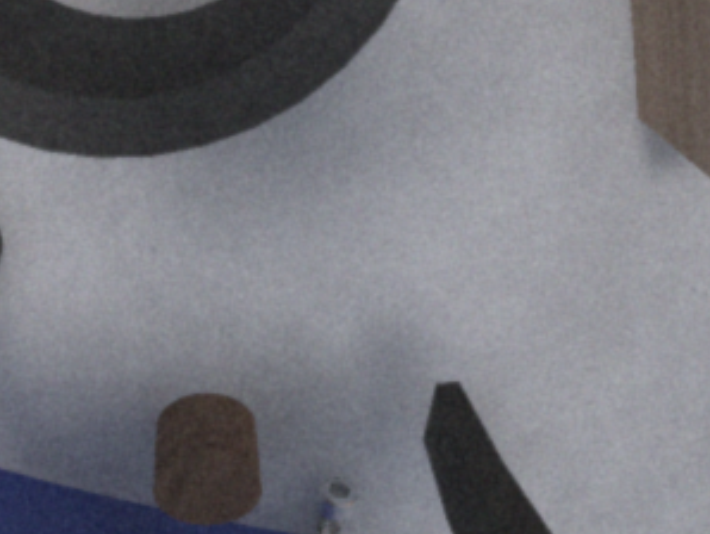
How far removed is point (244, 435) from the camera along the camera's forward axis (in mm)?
198

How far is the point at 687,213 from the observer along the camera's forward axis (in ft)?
0.664

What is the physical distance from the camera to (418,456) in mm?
235

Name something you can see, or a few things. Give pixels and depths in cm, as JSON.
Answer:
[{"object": "bolt", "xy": [332, 513], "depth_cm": 22.5}, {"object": "cylinder", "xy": [206, 461], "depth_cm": 18.5}]

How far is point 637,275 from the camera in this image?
0.692ft

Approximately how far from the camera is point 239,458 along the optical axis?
0.189 m
